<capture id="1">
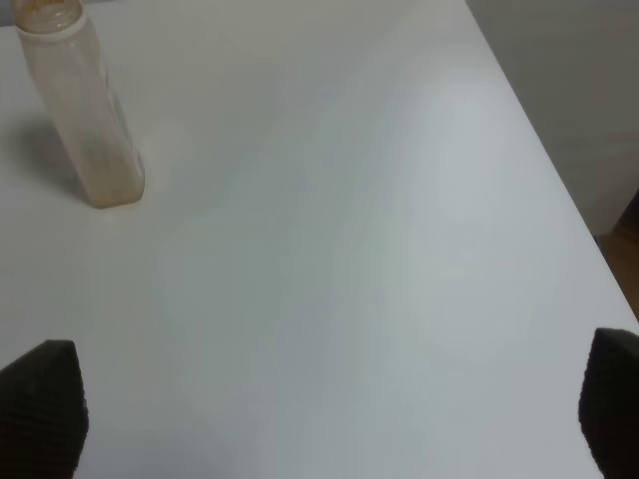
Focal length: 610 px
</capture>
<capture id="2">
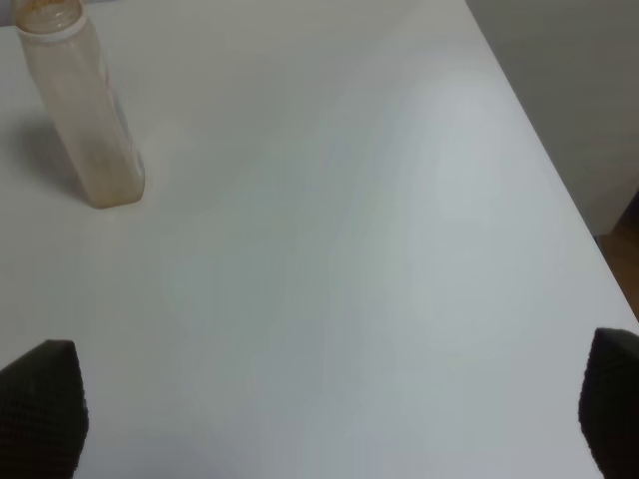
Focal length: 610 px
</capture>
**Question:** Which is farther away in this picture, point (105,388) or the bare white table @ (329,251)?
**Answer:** The bare white table @ (329,251).

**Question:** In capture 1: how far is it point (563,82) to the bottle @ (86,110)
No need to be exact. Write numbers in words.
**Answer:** Eighty-two centimetres.

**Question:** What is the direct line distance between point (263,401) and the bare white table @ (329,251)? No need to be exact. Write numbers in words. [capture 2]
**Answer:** Twelve centimetres.

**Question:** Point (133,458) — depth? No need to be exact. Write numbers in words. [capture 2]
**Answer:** Thirty-five centimetres.

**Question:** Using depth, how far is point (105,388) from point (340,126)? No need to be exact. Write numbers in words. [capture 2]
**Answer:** Twenty-nine centimetres.

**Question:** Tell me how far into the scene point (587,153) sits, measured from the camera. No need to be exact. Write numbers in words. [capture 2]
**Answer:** One hundred fourteen centimetres.

